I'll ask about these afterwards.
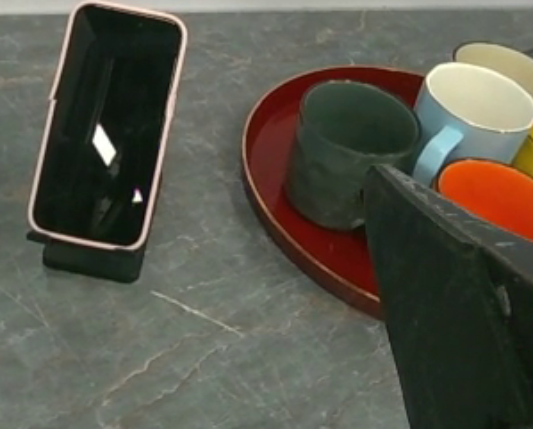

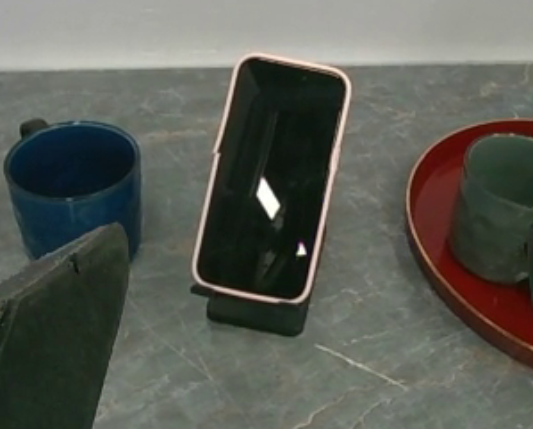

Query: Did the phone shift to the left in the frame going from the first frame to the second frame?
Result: no
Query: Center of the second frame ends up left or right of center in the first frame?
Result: left
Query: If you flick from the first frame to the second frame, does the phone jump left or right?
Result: right
